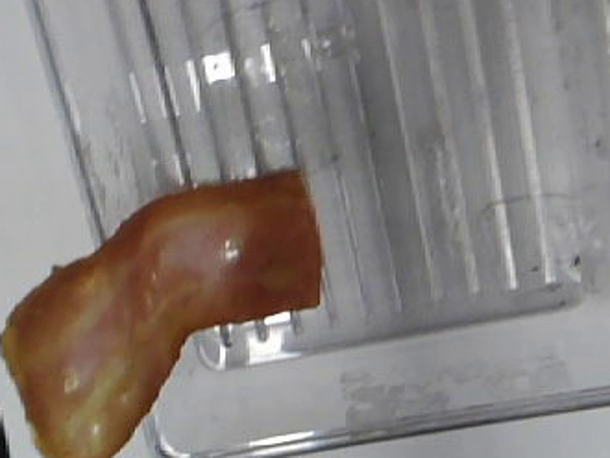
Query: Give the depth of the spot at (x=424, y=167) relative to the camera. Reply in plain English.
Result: The spot at (x=424, y=167) lies at roughly 263 mm from the camera.
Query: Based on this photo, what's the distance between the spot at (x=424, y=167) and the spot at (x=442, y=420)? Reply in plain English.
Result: The distance of the spot at (x=424, y=167) from the spot at (x=442, y=420) is about 73 mm.
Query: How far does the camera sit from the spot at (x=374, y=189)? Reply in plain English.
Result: The z-distance from the camera to the spot at (x=374, y=189) is 265 mm.
